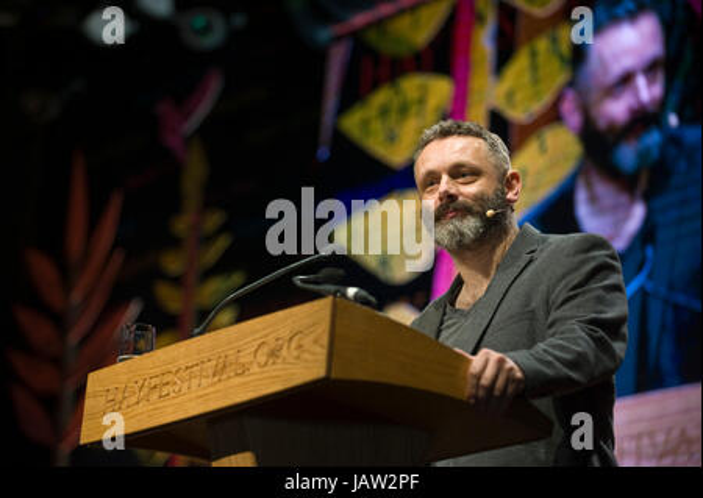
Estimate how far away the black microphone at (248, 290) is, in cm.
338.5
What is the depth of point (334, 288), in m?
3.227
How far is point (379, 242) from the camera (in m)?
5.477
